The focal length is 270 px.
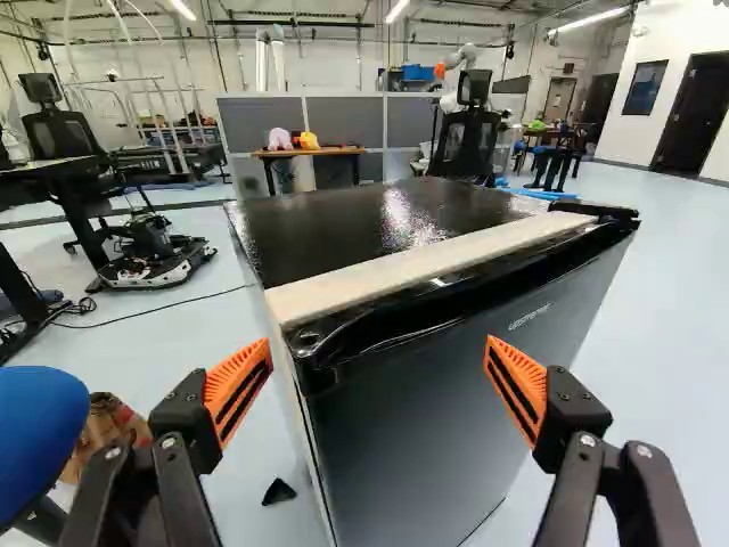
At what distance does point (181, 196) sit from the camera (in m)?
3.85

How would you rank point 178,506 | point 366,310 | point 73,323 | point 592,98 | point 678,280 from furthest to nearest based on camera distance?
point 592,98, point 678,280, point 73,323, point 366,310, point 178,506

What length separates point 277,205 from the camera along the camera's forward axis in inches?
16.02

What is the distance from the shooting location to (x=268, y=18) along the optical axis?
5.27m

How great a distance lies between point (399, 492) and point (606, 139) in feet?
26.97

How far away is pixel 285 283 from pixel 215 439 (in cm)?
11.4

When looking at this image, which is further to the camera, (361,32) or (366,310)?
(361,32)

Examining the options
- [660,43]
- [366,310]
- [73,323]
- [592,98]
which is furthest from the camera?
[592,98]

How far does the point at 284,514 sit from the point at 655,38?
8.44m

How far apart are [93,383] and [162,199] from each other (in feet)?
11.48

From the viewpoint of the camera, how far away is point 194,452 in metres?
0.11

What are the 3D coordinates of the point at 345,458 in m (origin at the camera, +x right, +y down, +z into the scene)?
(-0.024, 0.137, 0.213)

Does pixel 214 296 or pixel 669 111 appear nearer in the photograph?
pixel 214 296

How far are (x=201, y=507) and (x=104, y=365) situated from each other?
1595 millimetres

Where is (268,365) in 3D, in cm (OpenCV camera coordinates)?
(-7.1, 5.3, 18.0)

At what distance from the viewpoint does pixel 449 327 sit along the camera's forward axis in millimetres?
203

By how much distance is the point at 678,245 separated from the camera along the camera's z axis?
2.21 m

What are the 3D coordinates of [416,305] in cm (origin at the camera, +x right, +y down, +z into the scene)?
(2.9, 1.5, 19.3)

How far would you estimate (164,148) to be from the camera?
13.507 ft

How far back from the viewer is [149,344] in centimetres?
127.9

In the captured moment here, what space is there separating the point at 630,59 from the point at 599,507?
8.09m

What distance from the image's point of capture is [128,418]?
73.8 centimetres

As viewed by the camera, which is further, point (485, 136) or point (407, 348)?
point (485, 136)
